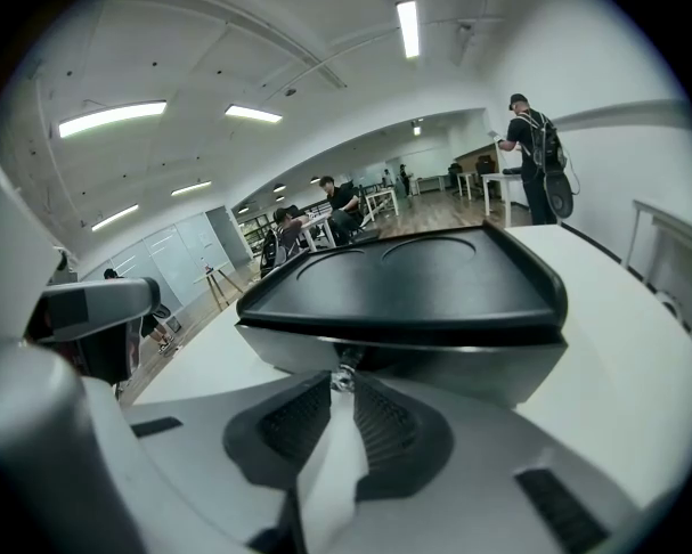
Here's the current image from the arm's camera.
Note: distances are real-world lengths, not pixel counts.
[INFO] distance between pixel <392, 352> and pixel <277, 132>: 5.329 m.
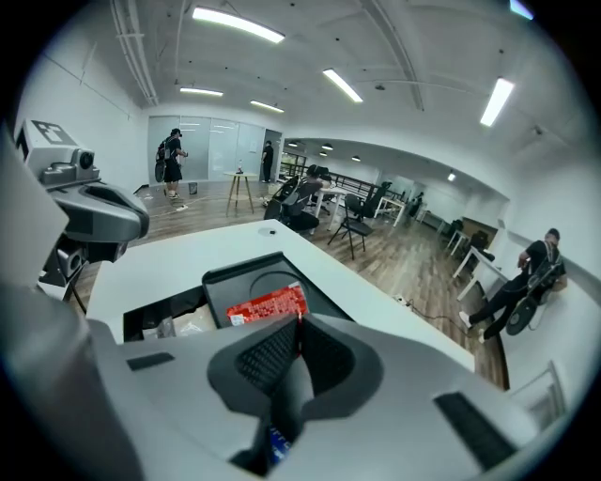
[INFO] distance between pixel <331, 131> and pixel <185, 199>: 4.617 m.
